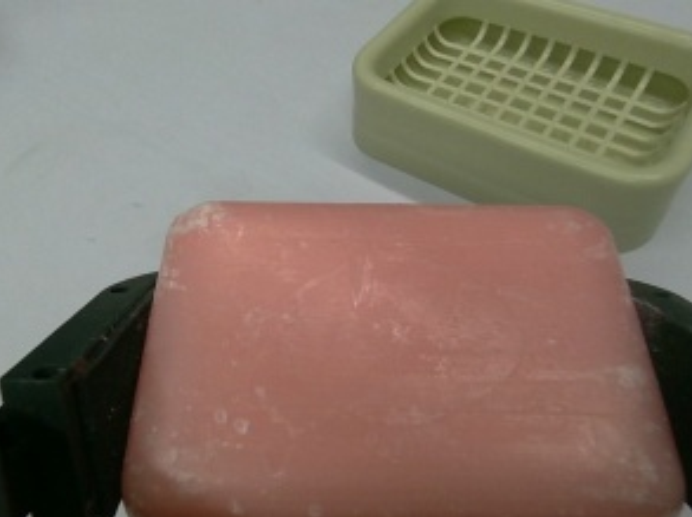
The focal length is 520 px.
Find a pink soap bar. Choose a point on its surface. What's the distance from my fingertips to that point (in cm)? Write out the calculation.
Where the fingertips would meet: pixel (379, 312), depth ≈ 11.2 cm
Pink soap bar: pixel (400, 393), depth ≈ 6.9 cm
Ahead = object depth − fingertip depth = 6.9 − 11.2 = -4.3 cm
Right of the fingertips ≈ -0.1 cm
Down from the fingertips ≈ 0.8 cm
Distance = √(ahead² + right² + down²) = √((-4.3)² + (-0.1)² + 0.8²) = 4.4 cm
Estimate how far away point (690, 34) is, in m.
0.184
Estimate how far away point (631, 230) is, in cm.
16.7
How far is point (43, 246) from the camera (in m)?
0.203
